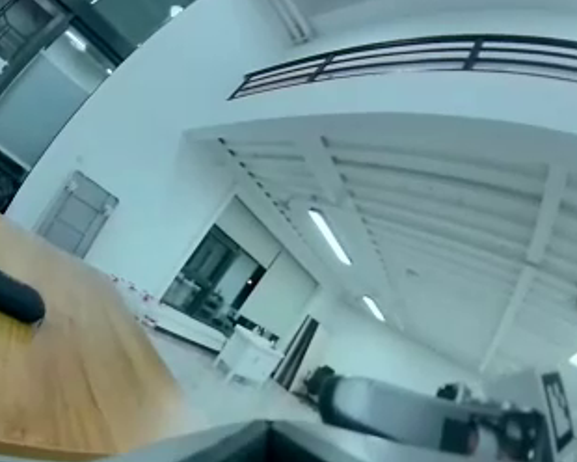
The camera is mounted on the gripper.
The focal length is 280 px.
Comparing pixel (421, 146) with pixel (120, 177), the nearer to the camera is pixel (421, 146).
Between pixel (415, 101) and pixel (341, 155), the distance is 1.0m.
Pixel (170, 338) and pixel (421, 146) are 3.9m apart.
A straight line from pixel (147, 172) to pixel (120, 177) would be 0.3m long.
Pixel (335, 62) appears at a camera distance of 2.7m.
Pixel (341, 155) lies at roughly 2.5m from the camera.
